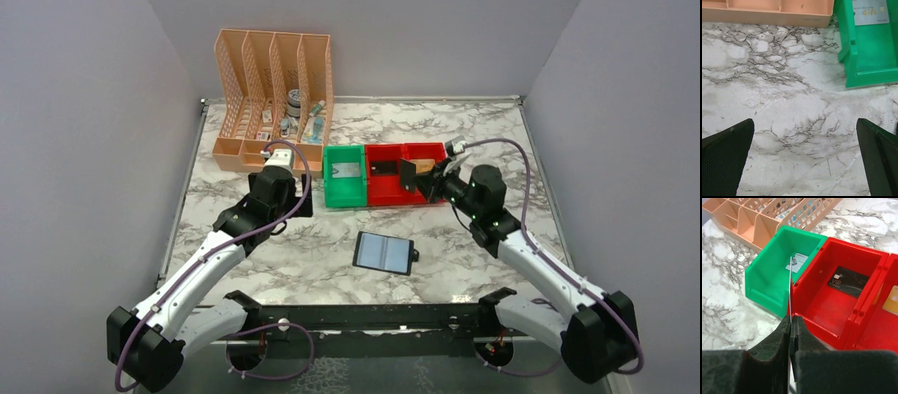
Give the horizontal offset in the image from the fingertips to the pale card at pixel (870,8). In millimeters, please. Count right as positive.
+116
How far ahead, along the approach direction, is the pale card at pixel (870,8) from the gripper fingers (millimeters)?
259
